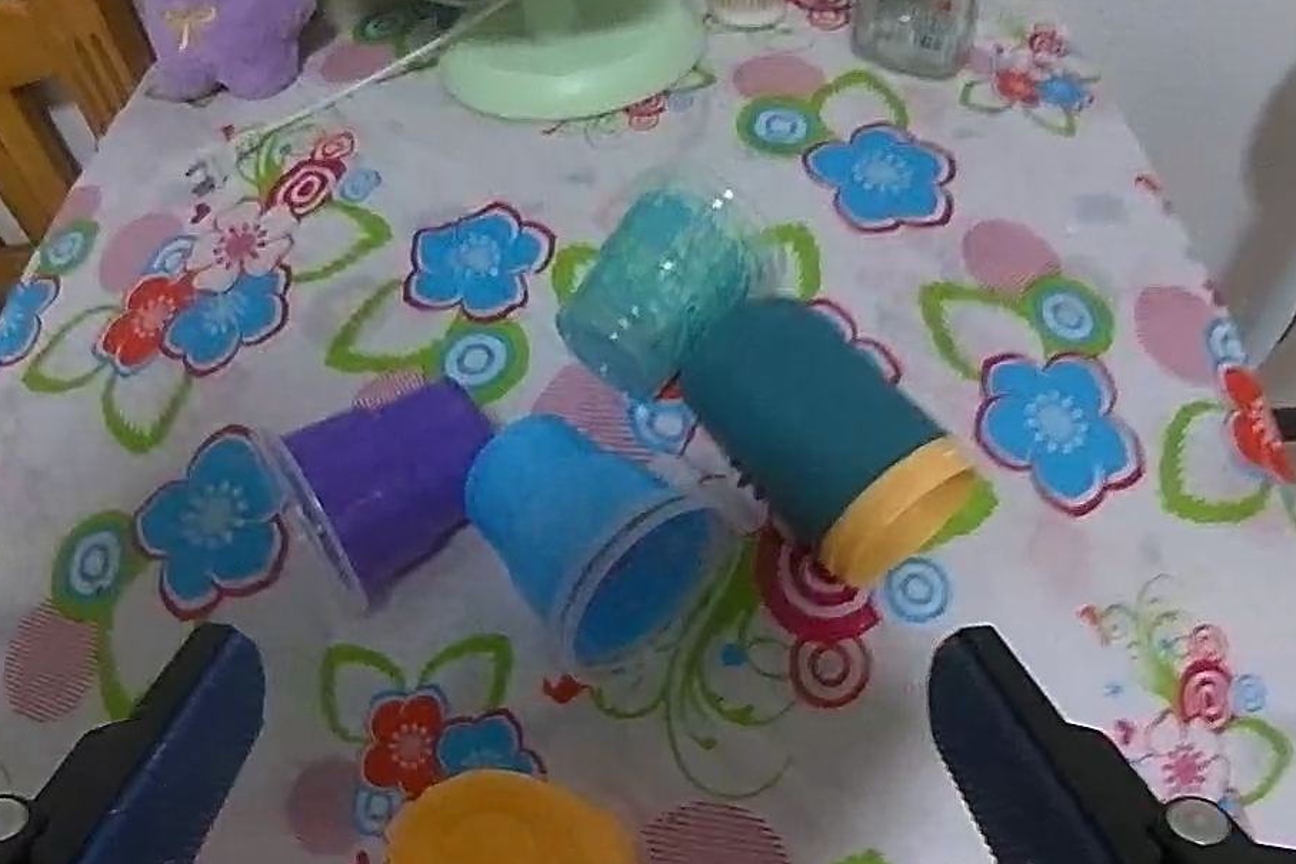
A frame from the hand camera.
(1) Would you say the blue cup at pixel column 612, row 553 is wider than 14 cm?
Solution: No.
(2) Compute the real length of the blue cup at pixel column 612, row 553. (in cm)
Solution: 8.9
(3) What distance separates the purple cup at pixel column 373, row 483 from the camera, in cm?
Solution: 29.4
